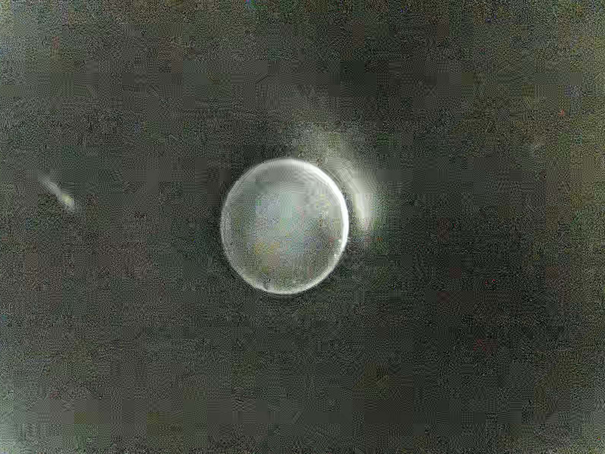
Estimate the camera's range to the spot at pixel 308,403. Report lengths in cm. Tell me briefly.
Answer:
About 7.6 cm from the camera.
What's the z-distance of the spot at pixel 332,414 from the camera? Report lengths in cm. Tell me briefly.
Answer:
Somewhere near 6.9 cm.
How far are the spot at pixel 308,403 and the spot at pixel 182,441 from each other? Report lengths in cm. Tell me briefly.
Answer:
Estimated: 4.1 cm.
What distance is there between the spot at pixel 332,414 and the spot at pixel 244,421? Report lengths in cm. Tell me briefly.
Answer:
Roughly 2.4 cm.
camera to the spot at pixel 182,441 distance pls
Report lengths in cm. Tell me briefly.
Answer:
That's 7.5 cm.
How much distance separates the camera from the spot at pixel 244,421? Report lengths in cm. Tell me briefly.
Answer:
I'd say 6.9 cm.
